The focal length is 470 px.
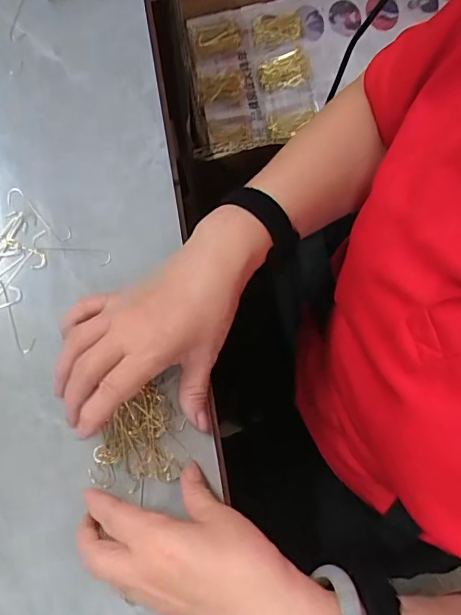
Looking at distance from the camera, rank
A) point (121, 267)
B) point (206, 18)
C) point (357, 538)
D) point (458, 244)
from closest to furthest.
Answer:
1. point (458, 244)
2. point (121, 267)
3. point (357, 538)
4. point (206, 18)

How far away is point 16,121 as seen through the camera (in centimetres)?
38.9

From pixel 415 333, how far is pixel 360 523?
297 mm

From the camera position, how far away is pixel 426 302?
25.8cm

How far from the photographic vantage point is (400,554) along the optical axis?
18.21 inches

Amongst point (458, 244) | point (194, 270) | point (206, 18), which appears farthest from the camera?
point (206, 18)

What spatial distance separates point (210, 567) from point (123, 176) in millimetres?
290

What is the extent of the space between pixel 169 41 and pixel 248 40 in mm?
153

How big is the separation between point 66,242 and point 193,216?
169mm

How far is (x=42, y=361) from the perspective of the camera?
35.3cm

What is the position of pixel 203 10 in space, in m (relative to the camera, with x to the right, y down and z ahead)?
(-0.040, -0.434, 0.683)

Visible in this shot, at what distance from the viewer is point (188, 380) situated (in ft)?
1.091

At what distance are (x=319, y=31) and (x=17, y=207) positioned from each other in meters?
0.577

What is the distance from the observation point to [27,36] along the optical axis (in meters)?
0.400

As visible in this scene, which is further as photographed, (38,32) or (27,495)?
(38,32)

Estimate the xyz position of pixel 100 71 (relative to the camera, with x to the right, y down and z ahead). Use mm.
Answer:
(-111, -201, 396)

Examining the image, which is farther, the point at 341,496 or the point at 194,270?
the point at 341,496

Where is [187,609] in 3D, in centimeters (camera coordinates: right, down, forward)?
(-2.3, 16.4, 25.7)

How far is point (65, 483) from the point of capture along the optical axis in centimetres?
33.8

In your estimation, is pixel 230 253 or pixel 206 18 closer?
pixel 230 253

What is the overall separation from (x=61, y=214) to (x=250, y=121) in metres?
0.400

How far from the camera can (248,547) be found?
26.6 centimetres

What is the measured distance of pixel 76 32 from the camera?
0.400 metres
